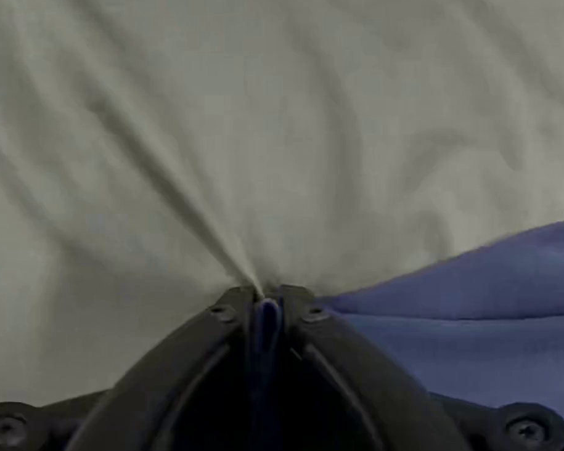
1. How far does point 83,27 lie from the point of view of this shot, in cm? Tell me briefly.
Roughly 12.4 cm.
2. Depth estimate for point 107,24, please. (in cm) Tell me briefly.
Approximately 12.4 cm.
3. How far is point 108,13 from where the picture was taken, in cm? Answer in a sentence.
I'd estimate 12.6 cm.
4. Distance of point 66,29 from the lens, in cm? Answer in a sentence.
Its depth is about 12.3 cm.
